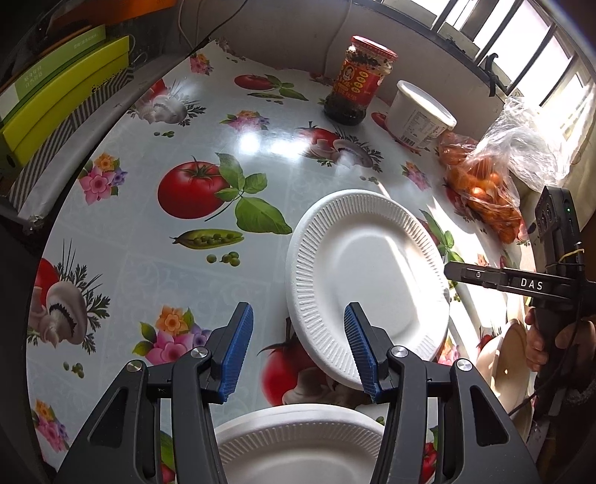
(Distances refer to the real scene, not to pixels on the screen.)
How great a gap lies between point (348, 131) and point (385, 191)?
11.2 centimetres

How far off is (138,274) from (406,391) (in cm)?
18.2

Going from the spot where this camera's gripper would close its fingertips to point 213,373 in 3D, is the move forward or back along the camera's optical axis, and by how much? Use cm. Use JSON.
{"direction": "back", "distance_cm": 6.0}

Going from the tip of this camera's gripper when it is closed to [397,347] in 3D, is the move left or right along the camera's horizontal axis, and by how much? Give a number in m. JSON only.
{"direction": "right", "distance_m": 0.039}

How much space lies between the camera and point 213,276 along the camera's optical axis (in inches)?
6.36

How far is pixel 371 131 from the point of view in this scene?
315mm

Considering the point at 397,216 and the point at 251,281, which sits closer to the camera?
the point at 251,281

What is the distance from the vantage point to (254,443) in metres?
0.103

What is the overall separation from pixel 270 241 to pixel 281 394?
119mm

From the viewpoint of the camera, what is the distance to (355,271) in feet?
0.612

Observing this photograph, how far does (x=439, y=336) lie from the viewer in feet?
0.577

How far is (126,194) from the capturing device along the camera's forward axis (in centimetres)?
16.7

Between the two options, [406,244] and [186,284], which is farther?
[406,244]

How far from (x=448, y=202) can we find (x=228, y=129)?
0.327m

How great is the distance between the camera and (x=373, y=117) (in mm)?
344

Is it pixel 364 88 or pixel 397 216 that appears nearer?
pixel 397 216

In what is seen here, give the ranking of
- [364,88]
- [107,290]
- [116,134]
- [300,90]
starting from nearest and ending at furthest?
[107,290] → [116,134] → [364,88] → [300,90]

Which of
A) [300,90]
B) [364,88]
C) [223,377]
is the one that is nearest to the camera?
[223,377]

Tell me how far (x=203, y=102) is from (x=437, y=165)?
1.302 feet

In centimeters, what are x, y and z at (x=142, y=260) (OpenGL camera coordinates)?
(-12.1, -0.8, -15.0)

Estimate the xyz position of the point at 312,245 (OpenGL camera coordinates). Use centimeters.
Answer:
(1.2, 0.3, -17.0)

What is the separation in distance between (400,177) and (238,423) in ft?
1.042

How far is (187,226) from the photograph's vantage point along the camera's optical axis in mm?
172

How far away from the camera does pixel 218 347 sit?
0.081 meters

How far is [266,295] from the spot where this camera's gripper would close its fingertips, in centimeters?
4.2

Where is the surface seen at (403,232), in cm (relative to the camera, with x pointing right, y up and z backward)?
(10.9, 1.8, -21.5)

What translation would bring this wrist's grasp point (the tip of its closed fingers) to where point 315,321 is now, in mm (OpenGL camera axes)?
(13, -14, -21)
